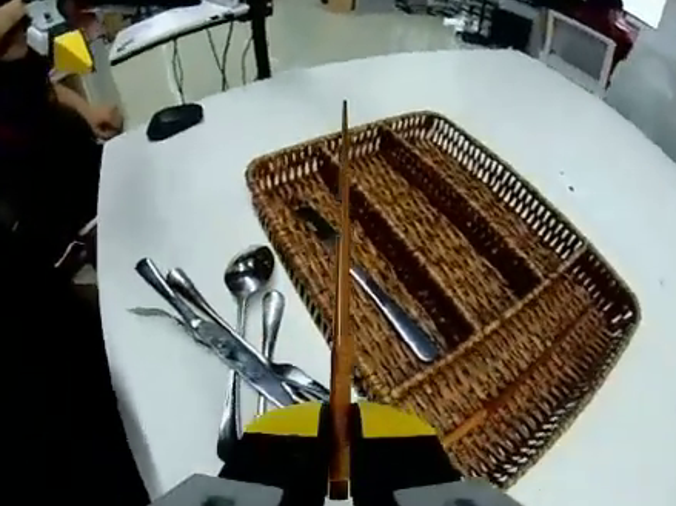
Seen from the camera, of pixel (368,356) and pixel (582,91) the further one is pixel (582,91).
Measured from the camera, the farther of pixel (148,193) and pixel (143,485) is pixel (148,193).
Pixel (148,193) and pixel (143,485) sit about 34 cm from each other.
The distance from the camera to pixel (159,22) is 48 cm.
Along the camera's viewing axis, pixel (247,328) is 26 cm out.
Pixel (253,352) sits 24 cm from the camera.
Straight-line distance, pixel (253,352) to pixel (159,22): 70 cm.
